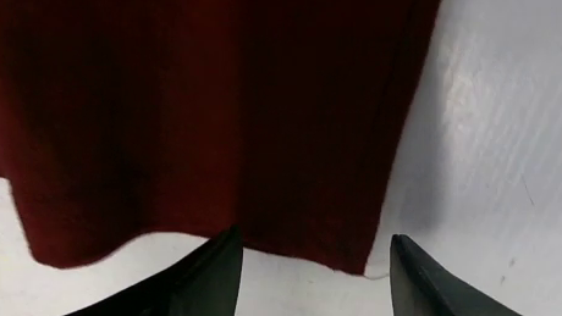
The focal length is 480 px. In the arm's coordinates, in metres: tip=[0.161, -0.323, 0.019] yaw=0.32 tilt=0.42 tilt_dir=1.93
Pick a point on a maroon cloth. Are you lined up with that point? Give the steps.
Maroon cloth: at (193, 61)
Going straight down, the gripper lands at: (316, 229)
Gap right in the picture: about -0.032 m
Gap up in the picture: about 0.055 m
Picture right, in the arm's axes = (cos(yaw), sin(yaw)) = (cos(0.32), sin(0.32)) = (0.949, 0.315)
Picture up, in the arm's axes = (-sin(yaw), cos(yaw)) = (-0.315, 0.949)
Move = gap right * picture right + gap up * picture up = -0.032 * (0.949, 0.315) + 0.055 * (-0.315, 0.949) = (-0.048, 0.042) m
Target = tip + move = (0.161, -0.323) + (-0.048, 0.042) = (0.113, -0.281) m
Length of the move = sqrt((-0.048)^2 + 0.042^2) = 0.064 m
Lined up (within 0.02 m)? 0.064 >= 0.02, so no
